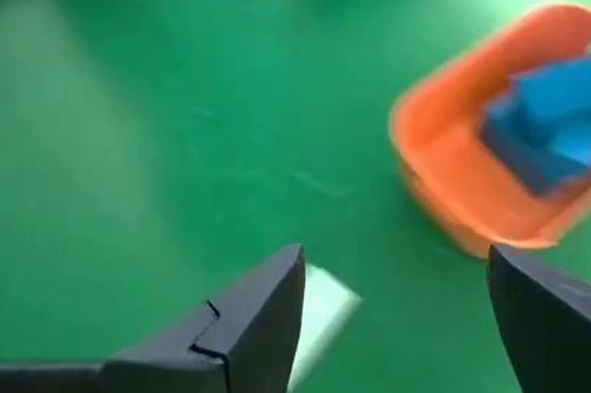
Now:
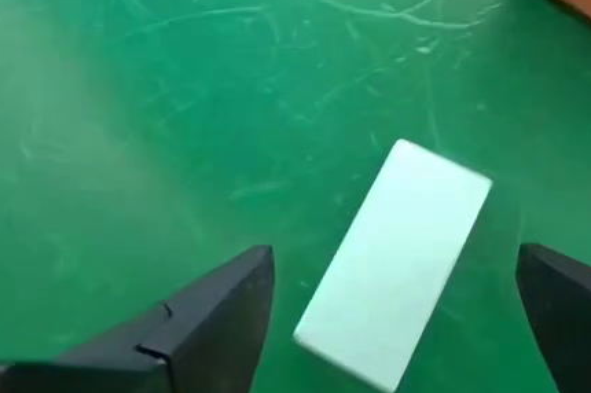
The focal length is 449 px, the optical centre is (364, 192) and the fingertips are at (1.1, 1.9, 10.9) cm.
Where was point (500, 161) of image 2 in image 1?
[368, 289]
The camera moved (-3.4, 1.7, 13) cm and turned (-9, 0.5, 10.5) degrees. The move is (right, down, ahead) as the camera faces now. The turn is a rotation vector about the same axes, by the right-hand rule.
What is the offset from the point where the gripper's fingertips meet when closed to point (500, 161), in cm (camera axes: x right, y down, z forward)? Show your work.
In image 1: (368, 289)
Lens distortion: small
Corrected for the turn = (368, 289) rotated by (9, -0.5, -10.5) degrees = (375, 215)
Parallax in x = 375 - 500 = -125 px
Pixels from centre = 375 - 364 = 11 px
Depth = (focal length * move right - pixels from centre * move ahead) / parallax = (449 * (-3.4) - 11 * 13) / (-125) = (-1526.6 - 143) / (-125) = -1669.6 / (-125) = 13.4 cm
Right of the camera = (x - centre x) * depth / focal length = (500 - 364) * 13.4 / 449 = 4.1 cm
Down from the camera = (y - centre y) * depth / focal length = (161 - 192) * 13.4 / 449 = -0.9 cm
Offset = (right, down, depth) - fingertips = (4.1, -0.9, 13.4) - (1.1, 1.9, 10.9) = (3.0, -2.8, 2.5) cm
Between the fingers? no
